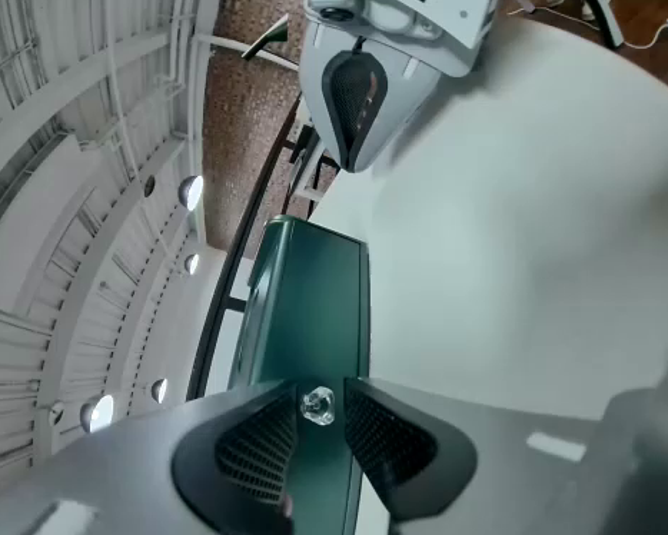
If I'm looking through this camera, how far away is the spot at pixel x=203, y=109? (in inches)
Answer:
The camera is separated from the spot at pixel x=203, y=109 by 101 inches.
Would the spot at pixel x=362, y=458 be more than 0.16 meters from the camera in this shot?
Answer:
No.
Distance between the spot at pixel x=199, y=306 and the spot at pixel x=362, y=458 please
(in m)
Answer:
Between the spot at pixel x=199, y=306 and the spot at pixel x=362, y=458, the distance is 4.62 meters.
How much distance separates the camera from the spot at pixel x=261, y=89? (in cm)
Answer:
Along the camera's viewing axis, the spot at pixel x=261, y=89 is 248 centimeters out.
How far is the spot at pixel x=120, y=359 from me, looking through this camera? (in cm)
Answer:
The camera is separated from the spot at pixel x=120, y=359 by 216 centimeters.
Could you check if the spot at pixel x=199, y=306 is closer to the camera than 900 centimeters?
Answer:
Yes.
